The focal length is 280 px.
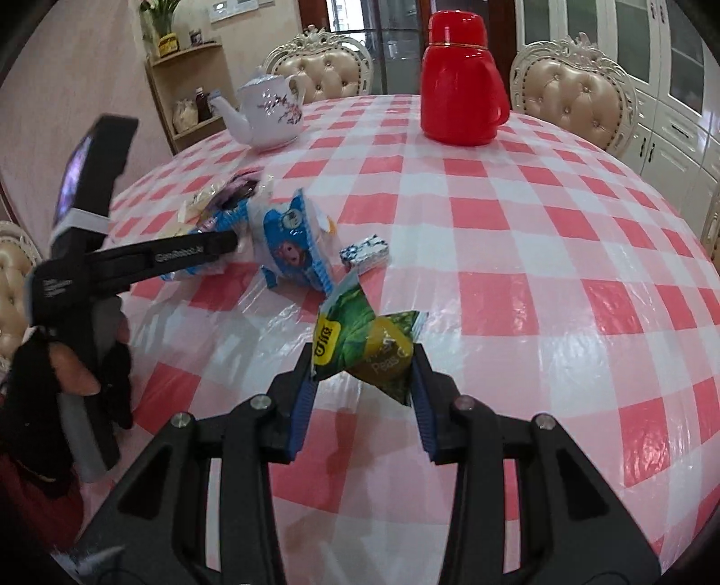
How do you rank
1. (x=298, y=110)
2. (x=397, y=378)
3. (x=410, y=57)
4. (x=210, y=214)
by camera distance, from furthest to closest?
(x=410, y=57) → (x=298, y=110) → (x=210, y=214) → (x=397, y=378)

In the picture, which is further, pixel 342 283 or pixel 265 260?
pixel 265 260

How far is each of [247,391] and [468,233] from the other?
0.211 metres

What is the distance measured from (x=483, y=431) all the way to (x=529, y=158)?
0.428 meters

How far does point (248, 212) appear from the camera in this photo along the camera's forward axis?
19.9 cm

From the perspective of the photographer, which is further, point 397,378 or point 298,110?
point 298,110

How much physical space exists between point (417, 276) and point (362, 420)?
110 millimetres

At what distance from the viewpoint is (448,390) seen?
0.085 m

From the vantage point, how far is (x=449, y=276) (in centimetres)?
19.6

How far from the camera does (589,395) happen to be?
11.5cm

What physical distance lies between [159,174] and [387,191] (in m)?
0.631

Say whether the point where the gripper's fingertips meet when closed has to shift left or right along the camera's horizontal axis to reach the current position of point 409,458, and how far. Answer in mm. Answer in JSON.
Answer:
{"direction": "right", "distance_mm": 22}

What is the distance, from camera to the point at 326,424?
134 millimetres

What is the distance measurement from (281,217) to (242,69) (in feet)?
4.402

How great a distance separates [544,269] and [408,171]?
20.7cm

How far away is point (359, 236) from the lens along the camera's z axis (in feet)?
0.794

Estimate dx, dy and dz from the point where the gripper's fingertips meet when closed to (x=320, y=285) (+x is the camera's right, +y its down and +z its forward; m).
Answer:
(-0.030, -0.033, 0.056)

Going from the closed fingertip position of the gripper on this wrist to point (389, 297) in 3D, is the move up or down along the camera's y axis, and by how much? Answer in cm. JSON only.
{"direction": "up", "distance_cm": 2.6}

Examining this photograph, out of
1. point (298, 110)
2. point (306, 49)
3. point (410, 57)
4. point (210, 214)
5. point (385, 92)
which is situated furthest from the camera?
point (410, 57)

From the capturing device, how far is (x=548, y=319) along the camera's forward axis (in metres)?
0.158

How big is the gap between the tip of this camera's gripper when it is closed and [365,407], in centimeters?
3.2

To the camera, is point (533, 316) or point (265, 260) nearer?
point (533, 316)

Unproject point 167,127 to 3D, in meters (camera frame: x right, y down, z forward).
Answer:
(-0.780, -0.615, 0.768)

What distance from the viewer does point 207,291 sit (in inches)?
8.52

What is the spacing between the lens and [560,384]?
12.6 centimetres

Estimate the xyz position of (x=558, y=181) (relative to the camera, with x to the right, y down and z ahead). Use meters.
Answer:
(0.262, -0.135, 0.288)

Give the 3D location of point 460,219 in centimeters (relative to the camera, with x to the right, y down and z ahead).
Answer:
(9.0, -5.7, 24.4)
